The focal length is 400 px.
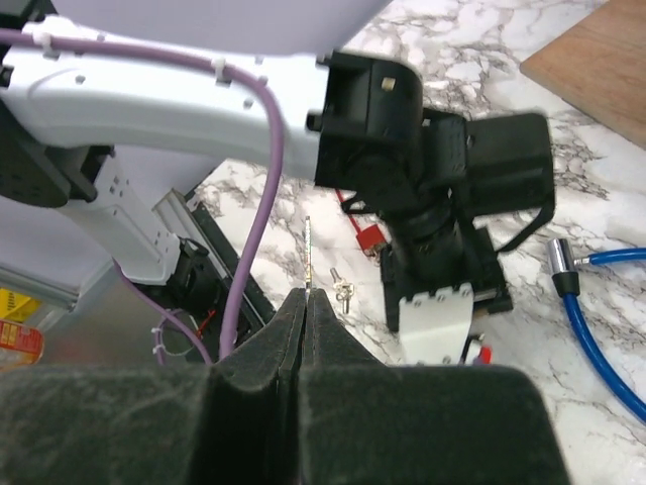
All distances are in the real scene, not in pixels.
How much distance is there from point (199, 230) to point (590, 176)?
599 mm

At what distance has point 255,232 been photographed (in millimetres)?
210

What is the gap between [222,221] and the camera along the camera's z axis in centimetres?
69.7

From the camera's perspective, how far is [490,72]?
58.5 cm

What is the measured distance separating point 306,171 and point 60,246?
70.0 centimetres

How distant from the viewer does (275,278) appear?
0.589 meters

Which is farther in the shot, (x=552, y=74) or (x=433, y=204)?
(x=552, y=74)

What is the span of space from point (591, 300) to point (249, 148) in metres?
0.373

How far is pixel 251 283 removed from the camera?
613mm

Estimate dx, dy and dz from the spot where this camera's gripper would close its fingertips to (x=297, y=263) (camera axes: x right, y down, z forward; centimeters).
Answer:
(-3.6, 0.8, 43.5)

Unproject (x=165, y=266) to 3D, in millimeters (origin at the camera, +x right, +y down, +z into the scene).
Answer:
(-192, 26, 473)

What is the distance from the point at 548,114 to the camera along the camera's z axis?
1.676 feet

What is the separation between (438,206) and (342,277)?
28.0cm

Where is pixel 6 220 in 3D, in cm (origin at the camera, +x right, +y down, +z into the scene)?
(-53.8, -4.0, 66.0)

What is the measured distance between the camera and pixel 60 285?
77.1 cm

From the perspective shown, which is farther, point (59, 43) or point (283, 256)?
point (283, 256)

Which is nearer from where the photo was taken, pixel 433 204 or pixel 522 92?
pixel 433 204

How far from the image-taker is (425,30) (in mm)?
688

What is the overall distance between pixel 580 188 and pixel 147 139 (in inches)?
17.87

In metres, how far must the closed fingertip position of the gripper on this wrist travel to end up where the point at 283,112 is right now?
0.115

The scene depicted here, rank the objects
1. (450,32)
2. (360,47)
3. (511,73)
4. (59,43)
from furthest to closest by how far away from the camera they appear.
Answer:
1. (360,47)
2. (450,32)
3. (511,73)
4. (59,43)

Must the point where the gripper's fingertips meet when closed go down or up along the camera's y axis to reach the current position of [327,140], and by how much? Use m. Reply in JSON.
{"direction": "up", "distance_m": 0.075}

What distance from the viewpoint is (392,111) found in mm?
214

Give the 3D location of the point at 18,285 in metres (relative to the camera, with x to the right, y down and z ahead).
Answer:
(-0.555, 0.074, 0.708)

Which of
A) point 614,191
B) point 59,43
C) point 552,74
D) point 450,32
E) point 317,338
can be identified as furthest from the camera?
point 450,32

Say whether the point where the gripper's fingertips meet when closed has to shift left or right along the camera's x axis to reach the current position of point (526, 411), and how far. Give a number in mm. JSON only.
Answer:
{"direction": "right", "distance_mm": 22}

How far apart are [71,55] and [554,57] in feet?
1.866
